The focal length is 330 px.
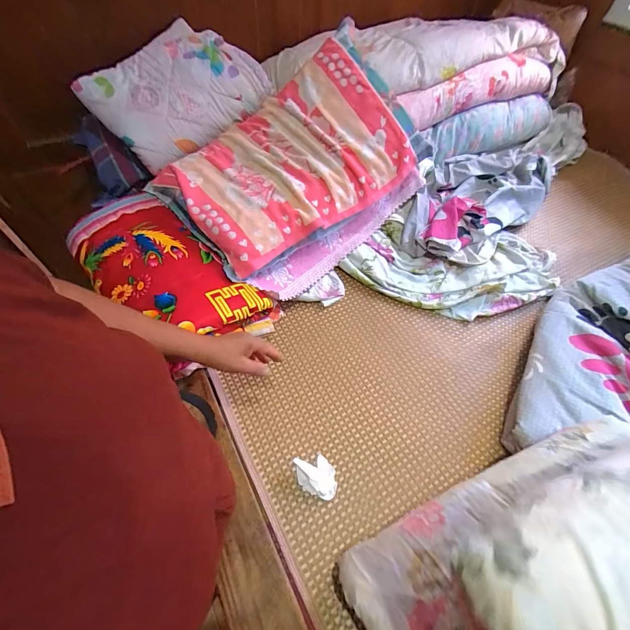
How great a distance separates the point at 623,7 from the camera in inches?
45.90

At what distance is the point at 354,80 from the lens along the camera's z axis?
2.623 ft

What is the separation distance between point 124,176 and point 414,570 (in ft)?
3.740

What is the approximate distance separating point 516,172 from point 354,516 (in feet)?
3.806

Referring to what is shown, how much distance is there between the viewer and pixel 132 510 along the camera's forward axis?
0.221 metres

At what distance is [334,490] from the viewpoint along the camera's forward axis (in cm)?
61.7

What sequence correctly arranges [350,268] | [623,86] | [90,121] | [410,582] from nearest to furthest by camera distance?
[410,582] < [350,268] < [90,121] < [623,86]

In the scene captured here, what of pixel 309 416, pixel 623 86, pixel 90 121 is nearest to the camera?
pixel 309 416

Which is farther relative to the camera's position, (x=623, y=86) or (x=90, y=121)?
(x=623, y=86)

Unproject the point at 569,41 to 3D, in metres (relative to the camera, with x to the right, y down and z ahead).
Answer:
(0.948, -1.019, 1.226)

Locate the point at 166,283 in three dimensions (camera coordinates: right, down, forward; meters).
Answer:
(-0.301, -0.065, 0.666)

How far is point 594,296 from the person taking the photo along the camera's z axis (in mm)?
797

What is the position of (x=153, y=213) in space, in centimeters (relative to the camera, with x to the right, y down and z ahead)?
(-38.5, -24.2, 78.7)

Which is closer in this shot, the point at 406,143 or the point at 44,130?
the point at 406,143

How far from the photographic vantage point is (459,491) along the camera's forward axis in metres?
0.537

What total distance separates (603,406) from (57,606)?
0.833m

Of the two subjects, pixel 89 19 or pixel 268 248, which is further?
pixel 89 19

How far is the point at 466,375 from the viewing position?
772 millimetres

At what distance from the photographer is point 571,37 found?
3.955 feet

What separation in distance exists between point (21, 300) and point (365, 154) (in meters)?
0.781

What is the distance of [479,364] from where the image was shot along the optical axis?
790 millimetres

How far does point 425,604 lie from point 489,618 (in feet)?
0.852

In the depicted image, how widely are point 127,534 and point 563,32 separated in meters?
1.884
